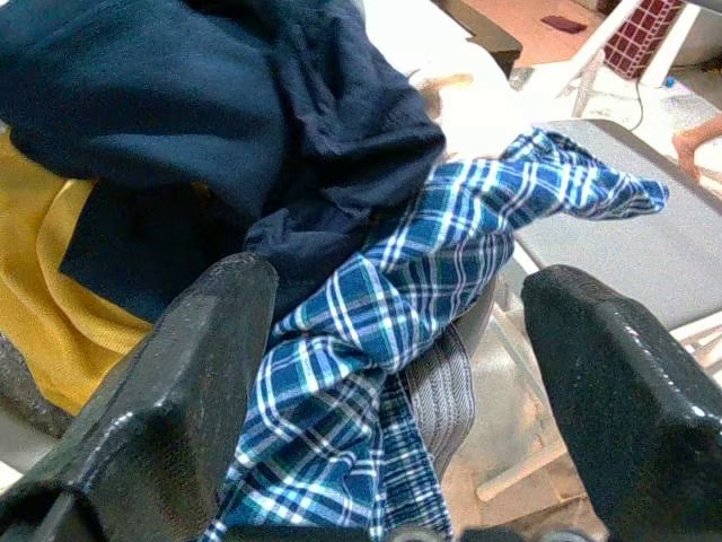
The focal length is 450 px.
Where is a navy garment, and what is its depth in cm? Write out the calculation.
Pixel: (266, 102)
Edges: (36, 160), (433, 160)
Apparent span = 433 - 36 = 397 px
Actual span ≈ 14.1 cm
Distance = focal length × actual span / apparent span = 450 × 14.1 / 397 = 16.0 cm
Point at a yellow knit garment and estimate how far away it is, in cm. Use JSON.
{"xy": [71, 335], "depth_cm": 19.2}
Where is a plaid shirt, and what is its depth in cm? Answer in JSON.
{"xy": [332, 452], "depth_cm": 17.2}
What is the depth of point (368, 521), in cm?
16.6
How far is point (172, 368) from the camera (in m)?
0.061
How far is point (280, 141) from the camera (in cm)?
16.9
